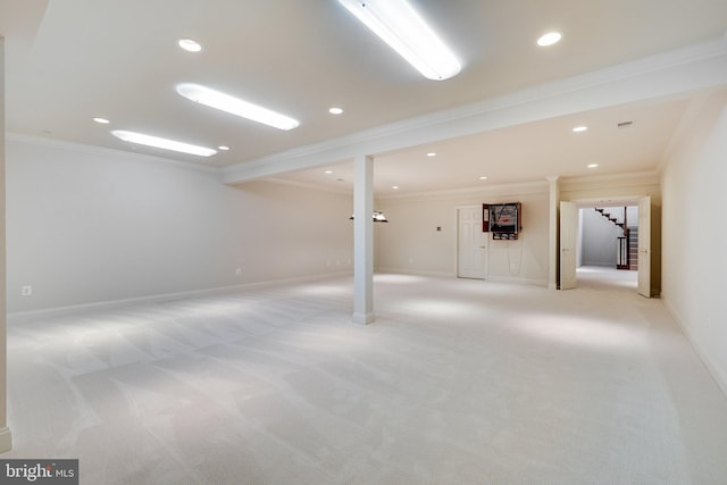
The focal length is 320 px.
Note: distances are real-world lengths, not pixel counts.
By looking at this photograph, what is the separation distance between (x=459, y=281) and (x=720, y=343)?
6244mm

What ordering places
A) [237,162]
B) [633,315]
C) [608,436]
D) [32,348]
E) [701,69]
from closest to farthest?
[608,436] → [701,69] → [32,348] → [633,315] → [237,162]

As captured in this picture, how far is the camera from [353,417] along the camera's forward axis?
218 cm

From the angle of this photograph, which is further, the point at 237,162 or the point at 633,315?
the point at 237,162

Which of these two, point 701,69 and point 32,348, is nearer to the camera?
point 701,69

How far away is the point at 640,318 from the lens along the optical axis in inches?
190

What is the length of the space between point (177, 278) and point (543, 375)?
632 centimetres

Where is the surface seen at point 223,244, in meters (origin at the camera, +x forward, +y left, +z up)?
(7.06, 3.06, -0.05)

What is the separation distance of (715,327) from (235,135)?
19.1ft

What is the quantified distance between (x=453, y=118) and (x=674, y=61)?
1828 mm

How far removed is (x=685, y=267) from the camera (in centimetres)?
415

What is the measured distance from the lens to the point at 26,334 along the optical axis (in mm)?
4078

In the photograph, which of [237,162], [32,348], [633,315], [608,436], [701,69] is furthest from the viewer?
[237,162]

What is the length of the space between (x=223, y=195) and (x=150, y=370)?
15.5 ft

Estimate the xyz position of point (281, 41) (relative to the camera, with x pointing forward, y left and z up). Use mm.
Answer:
(2426, 616, 1504)

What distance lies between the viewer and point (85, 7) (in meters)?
2.07

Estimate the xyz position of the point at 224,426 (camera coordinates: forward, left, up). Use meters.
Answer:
(2.08, 0.89, -1.18)

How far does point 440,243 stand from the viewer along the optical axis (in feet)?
33.0

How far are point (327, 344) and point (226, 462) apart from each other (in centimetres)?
194

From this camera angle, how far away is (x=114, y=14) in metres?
2.12

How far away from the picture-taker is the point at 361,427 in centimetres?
206

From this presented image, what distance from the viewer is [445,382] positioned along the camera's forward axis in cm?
271

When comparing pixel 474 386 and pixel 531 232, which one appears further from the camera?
pixel 531 232
